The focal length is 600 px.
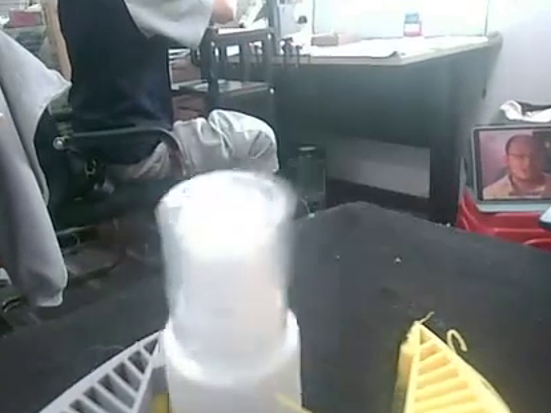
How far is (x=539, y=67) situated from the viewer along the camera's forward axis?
167.6 cm

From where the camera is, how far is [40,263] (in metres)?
1.400

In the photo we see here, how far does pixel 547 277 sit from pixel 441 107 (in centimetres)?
149.7

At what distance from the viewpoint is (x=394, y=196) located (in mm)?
2168

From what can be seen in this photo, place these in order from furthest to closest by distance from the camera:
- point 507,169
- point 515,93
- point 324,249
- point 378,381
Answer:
point 515,93 → point 507,169 → point 324,249 → point 378,381

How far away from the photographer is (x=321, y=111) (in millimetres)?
2238

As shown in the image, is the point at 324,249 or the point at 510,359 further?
the point at 324,249

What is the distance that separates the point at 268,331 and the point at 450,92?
178.2 centimetres

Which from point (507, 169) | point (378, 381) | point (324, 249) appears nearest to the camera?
point (378, 381)

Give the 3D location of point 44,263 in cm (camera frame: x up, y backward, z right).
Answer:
(-13.4, -140.8, -54.9)

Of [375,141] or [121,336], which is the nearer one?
[121,336]

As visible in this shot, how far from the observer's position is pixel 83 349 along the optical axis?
318mm

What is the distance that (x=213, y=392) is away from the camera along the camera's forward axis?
101 mm

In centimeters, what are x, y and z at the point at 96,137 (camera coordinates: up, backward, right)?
(16.5, -144.6, -43.2)

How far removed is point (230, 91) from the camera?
1833 millimetres

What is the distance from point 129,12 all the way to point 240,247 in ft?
4.653

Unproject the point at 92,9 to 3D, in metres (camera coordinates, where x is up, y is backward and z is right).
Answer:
(0.449, -1.390, -0.419)

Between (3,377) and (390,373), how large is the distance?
0.632 feet

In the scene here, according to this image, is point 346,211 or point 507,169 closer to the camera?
point 346,211

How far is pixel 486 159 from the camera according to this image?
1296 mm

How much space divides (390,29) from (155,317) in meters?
1.938

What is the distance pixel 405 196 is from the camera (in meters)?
2.128

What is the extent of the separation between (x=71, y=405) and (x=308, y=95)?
2161 mm
